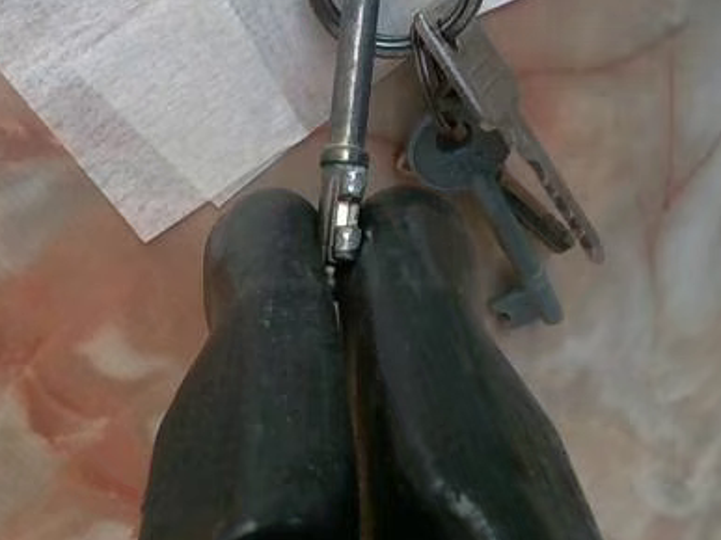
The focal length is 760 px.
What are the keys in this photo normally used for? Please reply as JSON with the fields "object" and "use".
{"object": "keys", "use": "opening and closing locks"}

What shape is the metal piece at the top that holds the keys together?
a round loop

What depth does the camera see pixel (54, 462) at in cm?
13.9 centimeters

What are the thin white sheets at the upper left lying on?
a pinkish marbled surface

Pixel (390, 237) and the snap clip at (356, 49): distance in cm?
3.6 centimeters

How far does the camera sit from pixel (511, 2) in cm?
14.0 centimeters

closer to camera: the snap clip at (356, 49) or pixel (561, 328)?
The snap clip at (356, 49)

